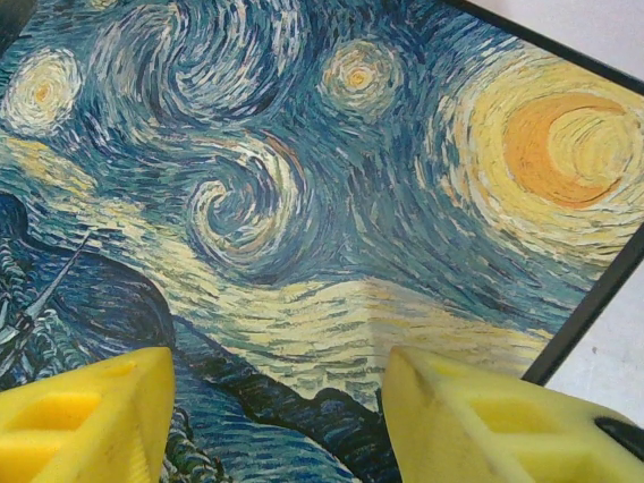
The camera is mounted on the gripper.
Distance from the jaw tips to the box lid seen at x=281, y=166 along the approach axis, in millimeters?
About 124mm.

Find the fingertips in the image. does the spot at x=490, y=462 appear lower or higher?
Lower.

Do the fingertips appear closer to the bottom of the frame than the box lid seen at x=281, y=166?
Yes.

